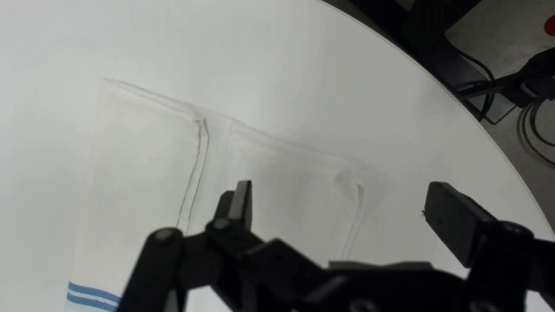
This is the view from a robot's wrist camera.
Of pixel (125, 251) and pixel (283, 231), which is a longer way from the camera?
pixel (125, 251)

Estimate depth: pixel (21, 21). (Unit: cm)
about 35.4 centimetres

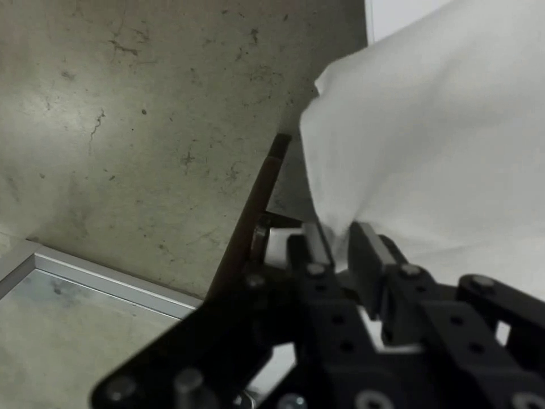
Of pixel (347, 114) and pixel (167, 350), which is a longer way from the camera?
pixel (347, 114)

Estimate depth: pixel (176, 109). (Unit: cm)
about 104.3 centimetres

